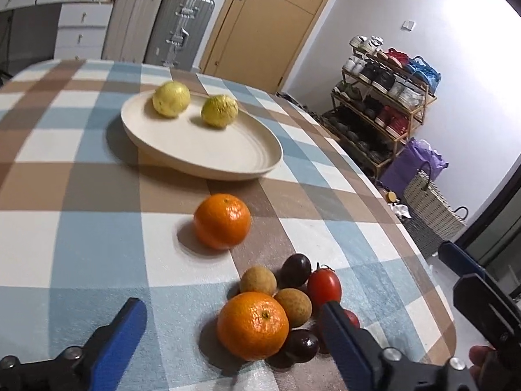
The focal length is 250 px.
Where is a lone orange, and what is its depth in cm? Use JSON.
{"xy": [222, 226], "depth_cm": 17.3}
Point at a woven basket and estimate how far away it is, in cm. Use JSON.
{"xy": [432, 209], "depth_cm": 88.6}
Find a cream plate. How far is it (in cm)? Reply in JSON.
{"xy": [222, 156], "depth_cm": 28.3}
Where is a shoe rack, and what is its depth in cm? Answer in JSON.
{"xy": [387, 86], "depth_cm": 124.2}
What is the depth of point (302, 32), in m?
1.966
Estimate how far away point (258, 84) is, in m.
2.402
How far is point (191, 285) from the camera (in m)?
0.167
